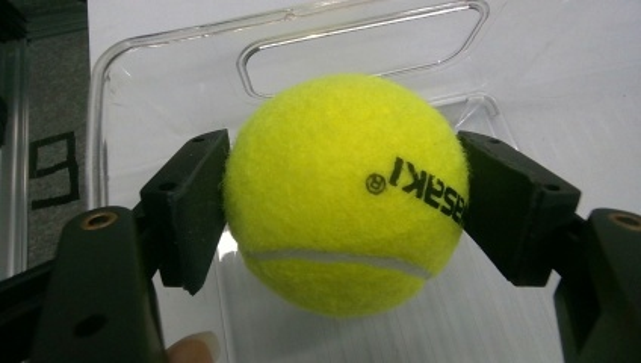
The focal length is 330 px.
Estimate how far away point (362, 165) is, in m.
0.077
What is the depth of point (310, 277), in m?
0.084
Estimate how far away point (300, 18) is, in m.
0.189
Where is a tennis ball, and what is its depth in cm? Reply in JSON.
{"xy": [345, 180], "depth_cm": 7.7}
